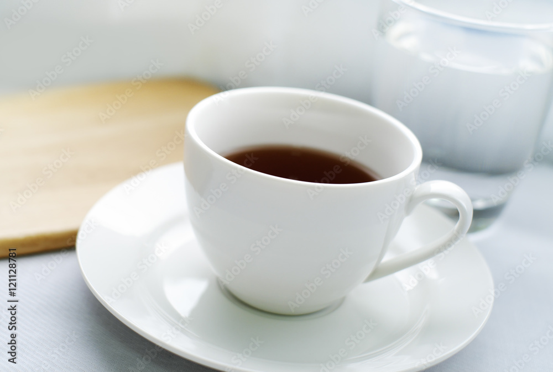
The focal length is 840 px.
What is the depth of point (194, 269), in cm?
32.9
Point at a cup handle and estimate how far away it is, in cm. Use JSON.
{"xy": [447, 239], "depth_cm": 30.8}
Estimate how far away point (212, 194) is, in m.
0.29
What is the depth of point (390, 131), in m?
0.33
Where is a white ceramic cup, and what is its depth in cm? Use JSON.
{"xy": [303, 215], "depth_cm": 27.8}
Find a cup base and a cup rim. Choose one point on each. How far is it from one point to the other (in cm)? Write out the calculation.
Cup base: pixel (276, 314), depth: about 30.9 cm
Cup rim: pixel (306, 93), depth: about 34.1 cm
Gap across the image: about 8.6 cm
Depth gap = 34.1 - 30.9 = 3.2 cm
Distance = sqrt(gap across the image^2 + depth gap^2) = sqrt(8.6^2 + 3.2^2) = 9.2 cm
